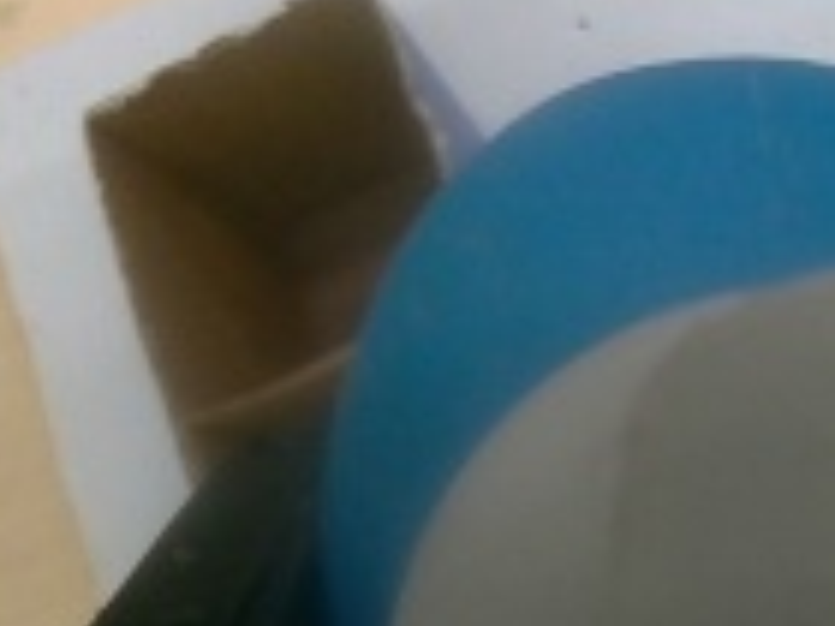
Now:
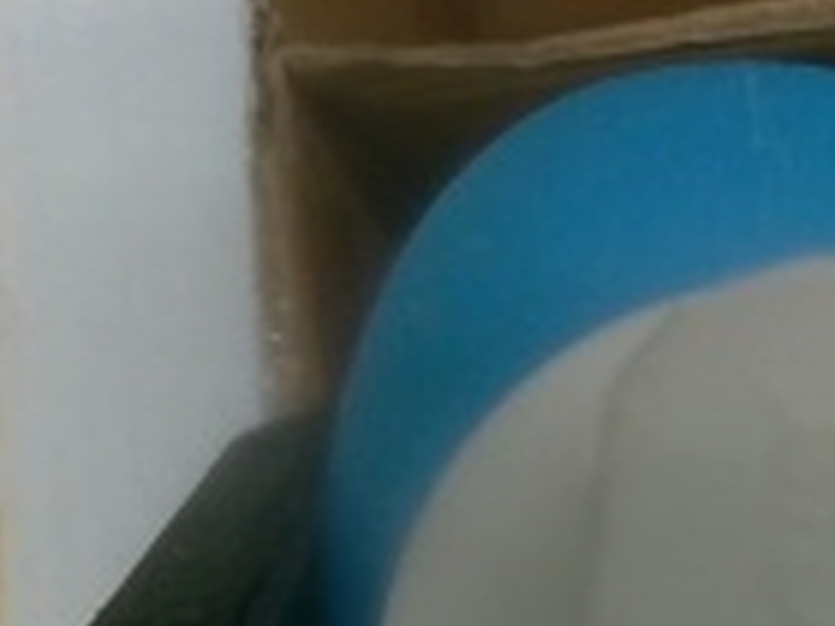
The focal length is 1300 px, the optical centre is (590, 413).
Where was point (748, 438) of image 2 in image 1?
moved
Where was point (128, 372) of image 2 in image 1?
hidden
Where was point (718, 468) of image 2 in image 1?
moved
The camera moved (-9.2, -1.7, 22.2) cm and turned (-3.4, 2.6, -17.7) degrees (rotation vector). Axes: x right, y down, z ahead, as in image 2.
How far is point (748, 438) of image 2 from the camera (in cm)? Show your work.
Same point in image 1: it moved, so can't triangulate
Depth: about 6.1 cm
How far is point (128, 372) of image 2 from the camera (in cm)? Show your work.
Same point in image 1: hidden, so can't triangulate
Depth: about 32.0 cm
